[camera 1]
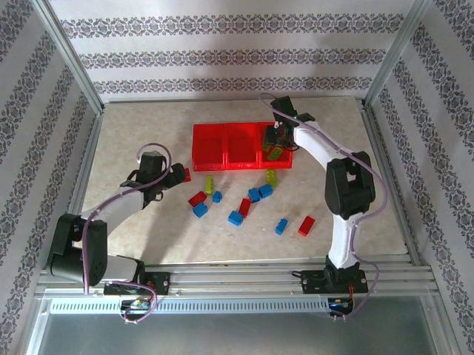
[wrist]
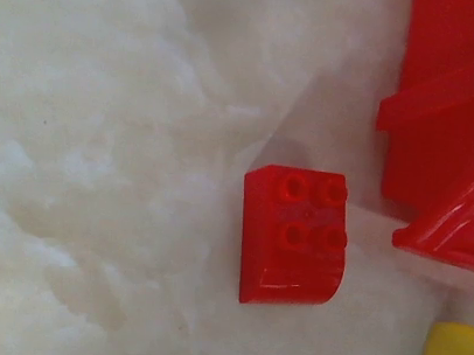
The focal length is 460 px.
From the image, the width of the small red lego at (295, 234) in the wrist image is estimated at 0.04 m.
